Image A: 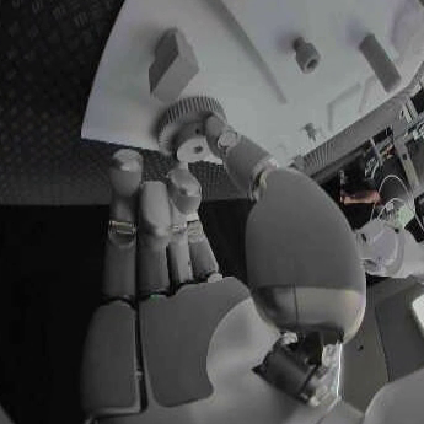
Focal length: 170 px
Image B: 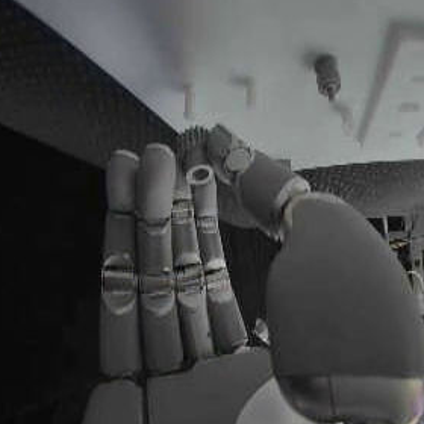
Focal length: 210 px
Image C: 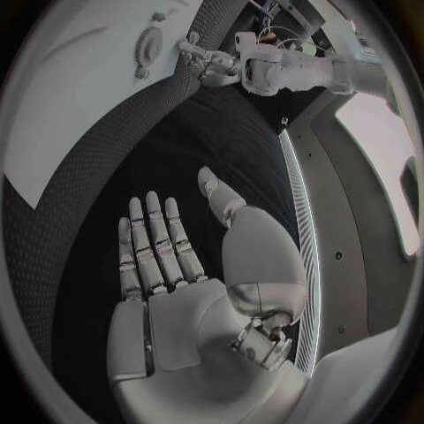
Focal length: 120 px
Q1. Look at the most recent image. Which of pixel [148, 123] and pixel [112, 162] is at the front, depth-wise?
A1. Looks like pixel [112, 162].

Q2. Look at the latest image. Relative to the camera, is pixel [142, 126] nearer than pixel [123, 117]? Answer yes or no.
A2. no

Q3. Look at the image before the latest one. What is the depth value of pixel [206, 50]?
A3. It's about 10.6 cm away.

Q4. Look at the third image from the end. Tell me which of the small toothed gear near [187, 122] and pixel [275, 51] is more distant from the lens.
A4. My answer is the small toothed gear near [187, 122].

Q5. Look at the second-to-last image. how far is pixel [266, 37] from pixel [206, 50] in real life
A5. Straight line: 3.3 cm.

